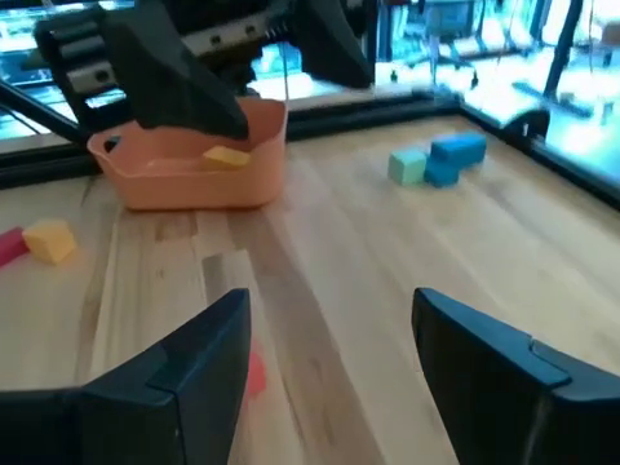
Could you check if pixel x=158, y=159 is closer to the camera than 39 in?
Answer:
yes
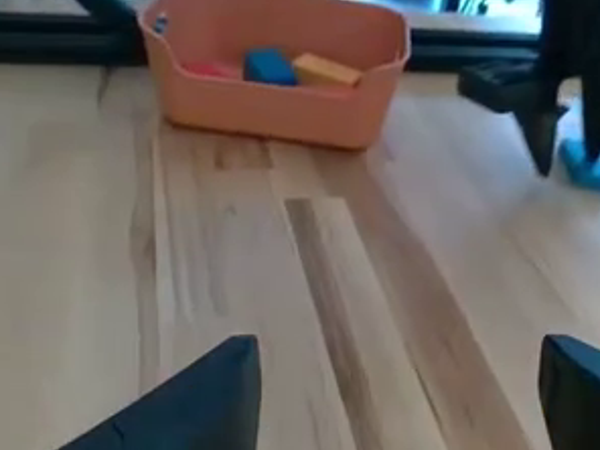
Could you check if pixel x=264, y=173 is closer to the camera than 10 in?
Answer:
no
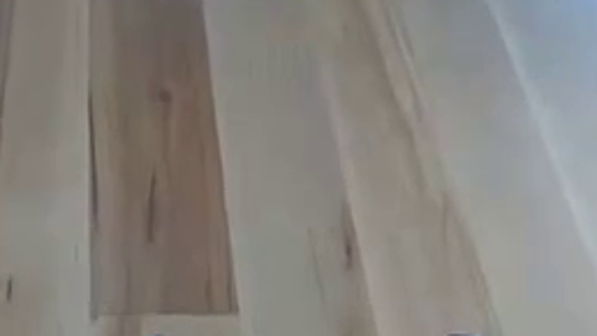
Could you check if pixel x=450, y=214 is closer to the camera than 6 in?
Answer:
no
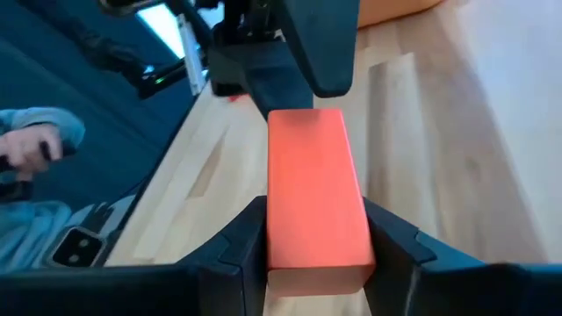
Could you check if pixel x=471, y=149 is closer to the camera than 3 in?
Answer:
no
